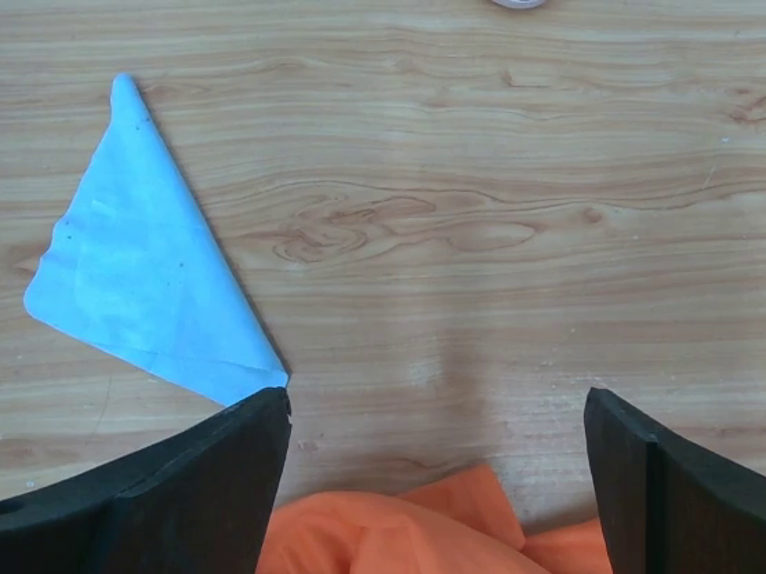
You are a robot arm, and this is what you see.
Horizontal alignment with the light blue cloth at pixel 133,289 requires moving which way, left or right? left
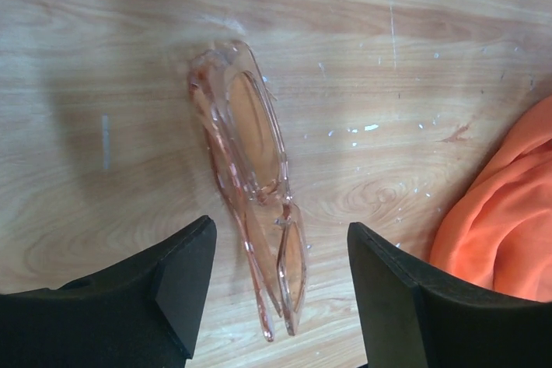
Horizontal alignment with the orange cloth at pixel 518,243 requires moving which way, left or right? right
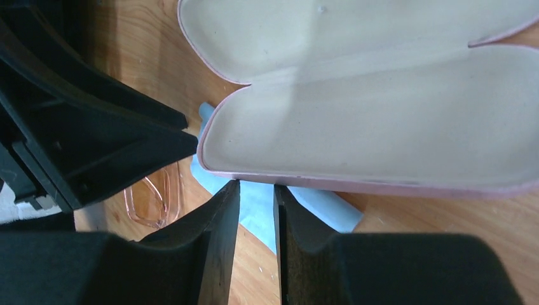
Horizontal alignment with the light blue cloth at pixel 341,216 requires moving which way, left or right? right
